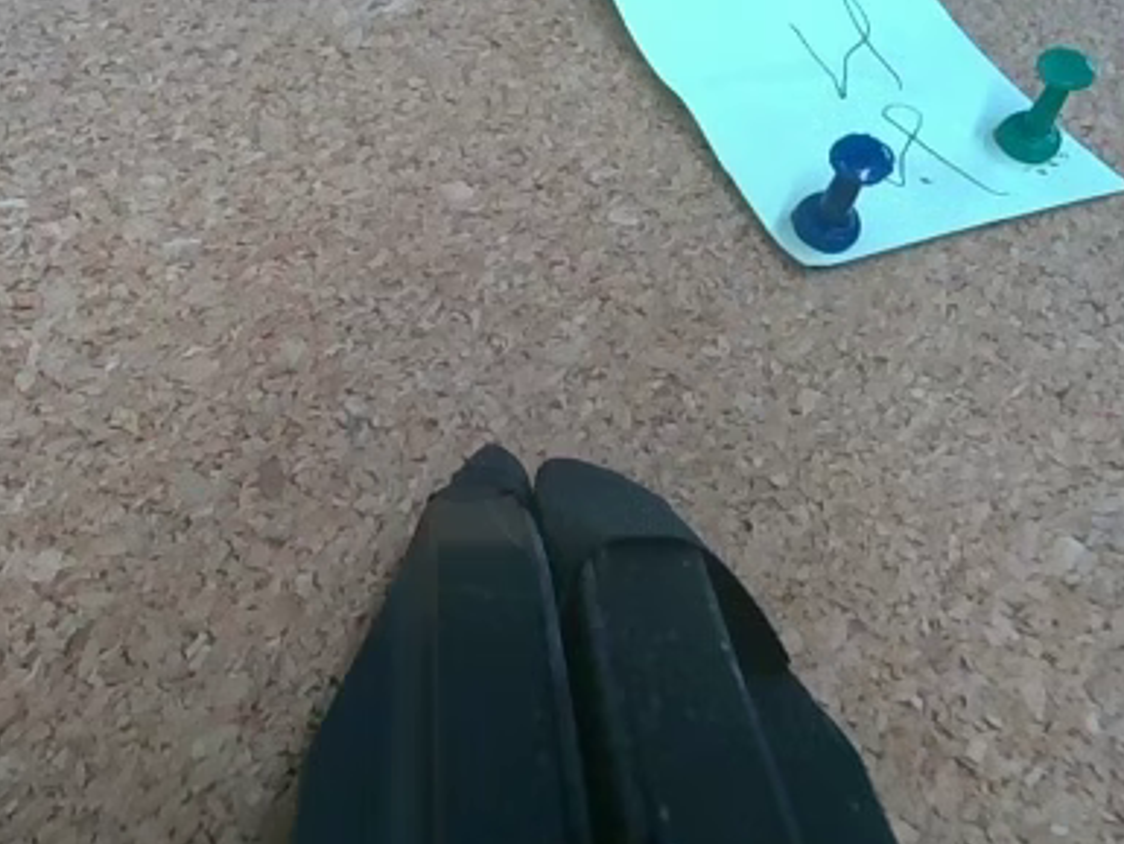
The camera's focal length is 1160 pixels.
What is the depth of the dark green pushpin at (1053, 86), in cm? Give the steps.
Real size ≈ 1.4 cm
Edge pixels: (1018, 158), (1073, 48)
Size in pixels = √((1073 − 1018)² + (158 − 48)²) = 123 px
Distance from the camera = focal length × real size ÷ size in pixels = 1160 × 1.4 ÷ 123 = 13.2 cm
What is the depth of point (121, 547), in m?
0.101
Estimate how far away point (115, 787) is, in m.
0.089
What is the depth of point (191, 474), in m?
0.106
